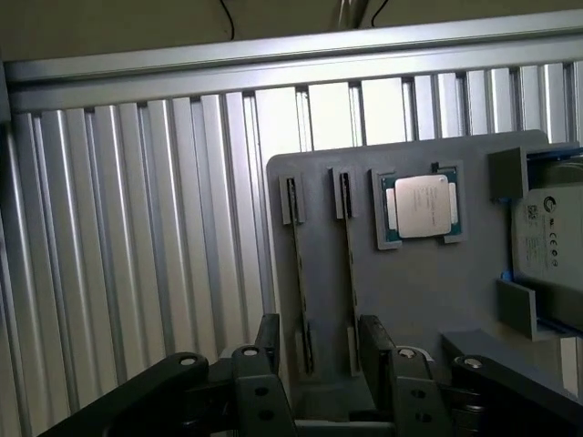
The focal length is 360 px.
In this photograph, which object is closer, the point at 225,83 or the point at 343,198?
the point at 343,198

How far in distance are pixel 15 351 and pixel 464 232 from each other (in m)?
0.352

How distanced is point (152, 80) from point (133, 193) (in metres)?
0.087

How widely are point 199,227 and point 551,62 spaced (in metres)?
0.295

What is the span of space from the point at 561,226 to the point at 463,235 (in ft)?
0.189

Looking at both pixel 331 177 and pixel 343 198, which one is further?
pixel 331 177

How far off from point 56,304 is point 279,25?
102.5cm

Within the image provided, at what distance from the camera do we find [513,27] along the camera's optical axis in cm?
26.4

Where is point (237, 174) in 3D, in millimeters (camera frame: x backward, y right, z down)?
(-272, -40, -37)

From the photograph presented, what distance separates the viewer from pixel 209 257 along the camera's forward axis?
0.275 meters

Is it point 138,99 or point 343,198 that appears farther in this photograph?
point 138,99

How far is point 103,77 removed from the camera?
0.270m

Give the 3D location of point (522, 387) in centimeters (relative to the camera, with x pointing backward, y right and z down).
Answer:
(-8.5, 5.6, 4.0)

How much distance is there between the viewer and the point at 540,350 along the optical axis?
0.878 feet

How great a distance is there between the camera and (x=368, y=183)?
0.260 meters

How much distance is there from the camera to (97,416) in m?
0.075

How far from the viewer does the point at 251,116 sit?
0.889 ft

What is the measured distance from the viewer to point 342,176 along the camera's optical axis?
23.4 centimetres

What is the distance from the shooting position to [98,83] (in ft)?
0.882

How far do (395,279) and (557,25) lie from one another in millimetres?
224

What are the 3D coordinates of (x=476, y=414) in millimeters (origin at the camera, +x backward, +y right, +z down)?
(-89, 47, 48)
